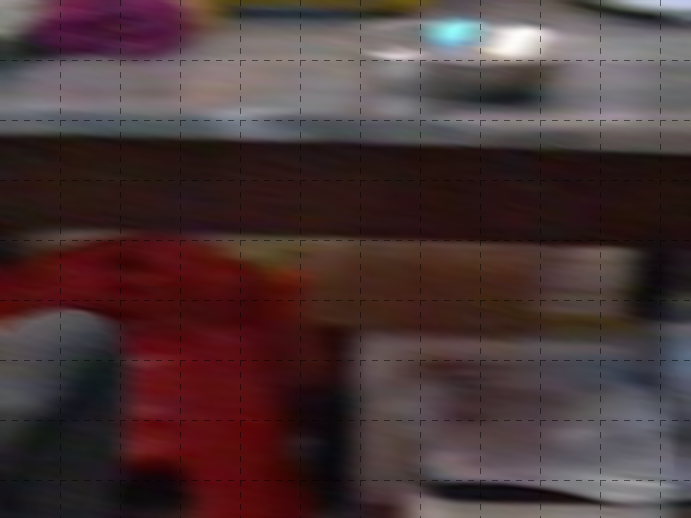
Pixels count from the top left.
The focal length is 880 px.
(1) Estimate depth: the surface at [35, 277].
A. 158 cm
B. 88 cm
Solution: B
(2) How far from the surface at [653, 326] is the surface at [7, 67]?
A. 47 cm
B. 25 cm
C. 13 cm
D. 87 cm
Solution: D
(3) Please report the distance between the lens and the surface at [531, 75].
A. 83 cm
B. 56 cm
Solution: B
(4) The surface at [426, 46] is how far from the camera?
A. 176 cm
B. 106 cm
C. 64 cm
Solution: C
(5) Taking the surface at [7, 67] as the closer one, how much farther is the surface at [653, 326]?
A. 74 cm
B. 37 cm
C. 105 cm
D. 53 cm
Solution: D
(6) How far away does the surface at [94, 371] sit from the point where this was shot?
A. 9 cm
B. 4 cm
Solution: A
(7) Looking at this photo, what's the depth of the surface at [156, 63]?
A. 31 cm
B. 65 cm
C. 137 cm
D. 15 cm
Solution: B
